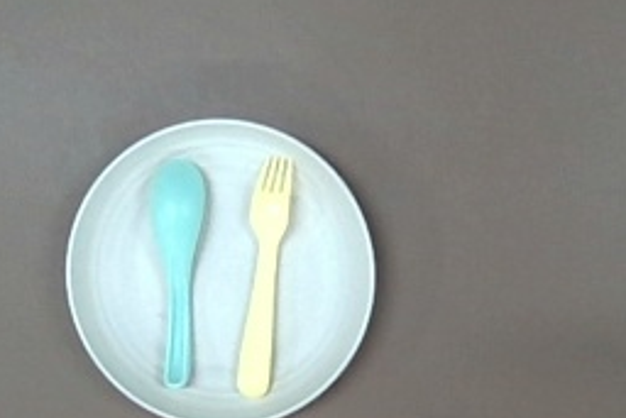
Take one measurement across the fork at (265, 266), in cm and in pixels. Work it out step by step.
True span ~ 15.9 cm
Edge pixels: (252, 399), (276, 156)
Span in the image = sqrt((276 - 252)**2 + (399 - 156)**2) = 244 px
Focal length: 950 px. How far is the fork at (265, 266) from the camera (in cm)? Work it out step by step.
Distance = focal length * true span / span in the image = 950 * 15.9 / 244 = 61.9 cm
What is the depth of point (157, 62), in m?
0.614
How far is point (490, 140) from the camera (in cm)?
61.4
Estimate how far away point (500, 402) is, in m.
0.628
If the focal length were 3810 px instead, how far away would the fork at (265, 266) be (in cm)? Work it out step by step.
Distance = focal length * true span / span in the image = 3810 * 15.9 / 244 = 248.3 cm
